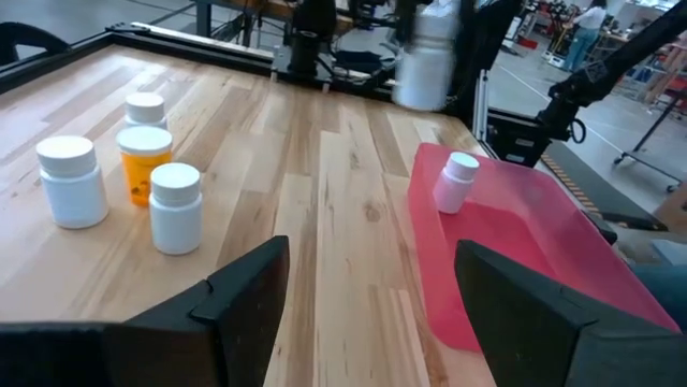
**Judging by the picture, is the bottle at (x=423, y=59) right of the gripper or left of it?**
right

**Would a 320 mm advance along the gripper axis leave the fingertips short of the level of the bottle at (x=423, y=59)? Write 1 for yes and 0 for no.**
0

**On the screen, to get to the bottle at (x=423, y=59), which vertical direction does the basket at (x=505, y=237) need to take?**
up

